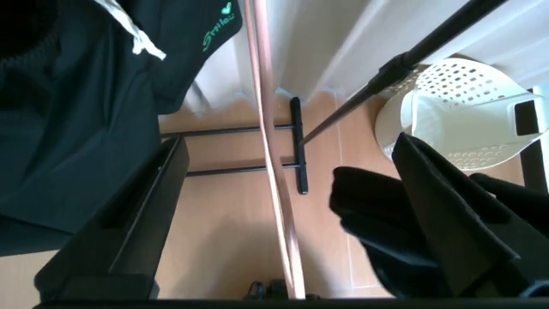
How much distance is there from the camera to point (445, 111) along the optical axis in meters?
1.234

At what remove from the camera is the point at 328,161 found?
123.0 cm

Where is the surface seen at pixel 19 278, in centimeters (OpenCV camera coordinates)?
(-96.5, 47.3, 107.5)

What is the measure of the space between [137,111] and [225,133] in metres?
0.809

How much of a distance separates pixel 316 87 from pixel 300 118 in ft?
0.710

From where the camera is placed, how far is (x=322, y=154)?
1.233 metres

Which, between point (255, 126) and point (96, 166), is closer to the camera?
point (96, 166)

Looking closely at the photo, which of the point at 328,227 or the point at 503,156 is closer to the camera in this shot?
the point at 503,156

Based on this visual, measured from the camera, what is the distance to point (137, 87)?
0.384m

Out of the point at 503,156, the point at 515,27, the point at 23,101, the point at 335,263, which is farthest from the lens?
the point at 335,263

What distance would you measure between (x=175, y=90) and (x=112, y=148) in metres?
0.152

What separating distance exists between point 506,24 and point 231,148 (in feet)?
3.226

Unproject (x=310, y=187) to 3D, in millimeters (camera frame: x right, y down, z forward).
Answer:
(169, 139, 1206)

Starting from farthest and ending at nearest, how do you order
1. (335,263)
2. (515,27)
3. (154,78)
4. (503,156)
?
1. (335,263)
2. (503,156)
3. (515,27)
4. (154,78)

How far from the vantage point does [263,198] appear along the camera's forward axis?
119.1 centimetres

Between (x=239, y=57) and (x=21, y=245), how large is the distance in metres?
0.657

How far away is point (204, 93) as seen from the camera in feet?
3.132

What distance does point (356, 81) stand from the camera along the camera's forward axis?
1.073m

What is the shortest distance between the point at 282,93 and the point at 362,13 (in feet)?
2.197

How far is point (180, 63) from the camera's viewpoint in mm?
458

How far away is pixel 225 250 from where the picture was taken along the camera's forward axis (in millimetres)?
1150

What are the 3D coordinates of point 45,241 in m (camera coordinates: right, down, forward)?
(-0.327, 0.125, 0.403)
